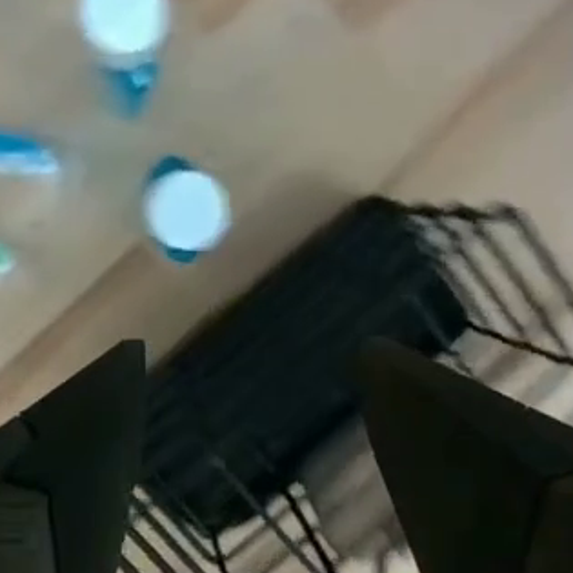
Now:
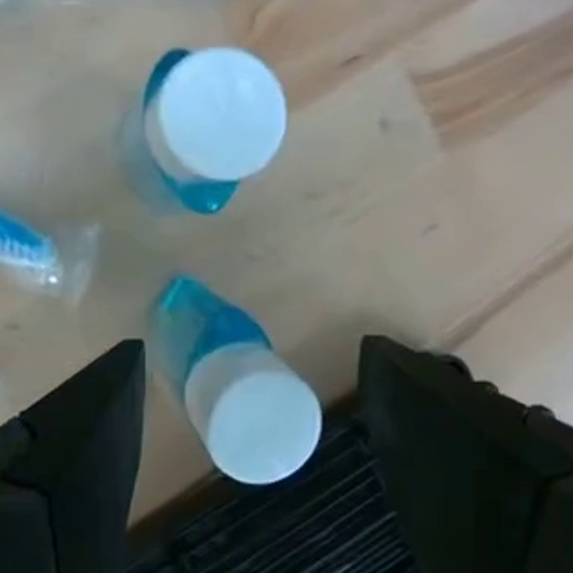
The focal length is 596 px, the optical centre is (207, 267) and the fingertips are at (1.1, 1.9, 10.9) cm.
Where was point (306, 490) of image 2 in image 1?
[284, 310]
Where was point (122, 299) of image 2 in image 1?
[112, 189]
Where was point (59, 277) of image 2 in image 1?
[60, 177]
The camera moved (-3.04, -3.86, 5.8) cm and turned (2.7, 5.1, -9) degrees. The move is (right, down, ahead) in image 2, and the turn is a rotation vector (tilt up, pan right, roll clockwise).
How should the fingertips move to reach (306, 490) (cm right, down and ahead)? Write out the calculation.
In image 1: (284, 310)
Lens distortion: small
With the camera's turn undone = (284, 310) rotated by (-2.7, -5.1, 9) degrees = (221, 345)
Parallax in y = 345 - 490 = -145 px
Pixels from centre = 345 - 267 = 78 px
Depth = (focal length * move down - pixels from centre * move ahead) / parallax = (596 * (-3.86) - 78 * 5.8) / (-145) = (-2300.56 - 452.4) / (-145) = -2752.96 / (-145) = 19.0 cm
Right of the camera = (x - centre x) * depth / focal length = (306 - 207) * 19.0 / 596 = 3.2 cm
Down from the camera = (y - centre y) * depth / focal length = (490 - 267) * 19.0 / 596 = 7.1 cm
Offset = (right, down, depth) - fingertips = (3.2, 7.1, 19.0) - (1.1, 1.9, 10.9) = (2.1, 5.2, 8.1) cm
Is that point where the fingertips would close? no
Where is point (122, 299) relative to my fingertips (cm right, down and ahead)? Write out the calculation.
In image 1: (112, 189)
Lens distortion: small
With the camera's turn undone = (112, 189) rotated by (-2.7, -5.1, 9) degrees = (69, 198)
Parallax in y = 198 - 299 = -101 px
Pixels from centre = 198 - 267 = -69 px
Depth = (focal length * move down - pixels from centre * move ahead) / parallax = (596 * (-3.86) - (-69) * 5.8) / (-101) = (-2300.56 - (-400.2)) / (-101) = -1900.36 / (-101) = 18.8 cm
Right of the camera = (x - centre x) * depth / focal length = (122 - 207) * 18.8 / 596 = -2.7 cm
Down from the camera = (y - centre y) * depth / focal length = (299 - 267) * 18.8 / 596 = 1.0 cm
Offset = (right, down, depth) - fingertips = (-2.7, 1.0, 18.8) - (1.1, 1.9, 10.9) = (-3.8, -0.9, 7.9) cm
Is that point where the fingertips would close? no
